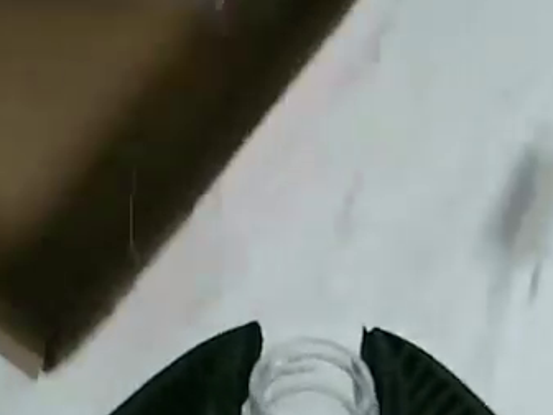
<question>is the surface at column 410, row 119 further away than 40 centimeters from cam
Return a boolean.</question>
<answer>false</answer>
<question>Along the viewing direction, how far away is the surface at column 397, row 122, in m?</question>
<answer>approx. 0.259 meters</answer>
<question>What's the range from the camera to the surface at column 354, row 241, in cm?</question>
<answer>approx. 25.5 centimeters</answer>
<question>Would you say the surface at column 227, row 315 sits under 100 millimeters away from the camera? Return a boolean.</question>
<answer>false</answer>
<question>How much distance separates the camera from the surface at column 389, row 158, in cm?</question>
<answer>approx. 25.8 centimeters</answer>
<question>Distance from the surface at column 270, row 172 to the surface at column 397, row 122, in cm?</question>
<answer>approx. 4.8 centimeters</answer>
